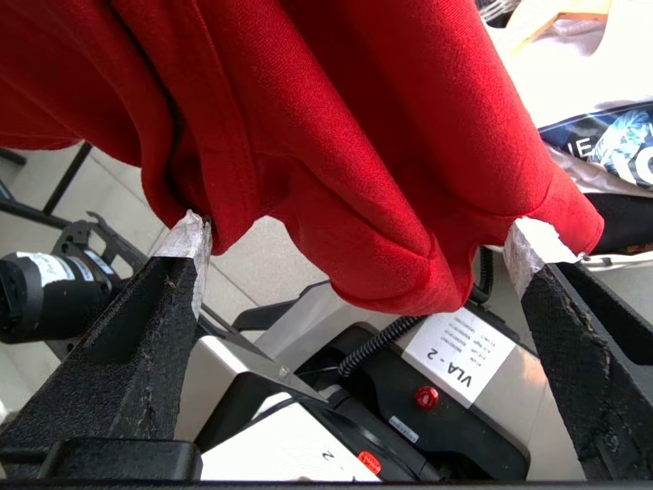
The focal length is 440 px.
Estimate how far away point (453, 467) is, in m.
0.536
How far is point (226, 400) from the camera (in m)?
0.392
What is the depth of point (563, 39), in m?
0.487
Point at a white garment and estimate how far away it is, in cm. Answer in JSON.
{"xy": [638, 84], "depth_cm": 42.8}
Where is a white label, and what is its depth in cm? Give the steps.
Position in the image: (460, 349)
Opposite edges: (422, 324), (492, 376)
Apparent size = √((492 - 422)² + (376 - 324)²) = 87 px
Real size ≈ 10.1 cm
Depth = focal length · real size / apparent size = 440 · 10.1 / 87 = 51.1 cm
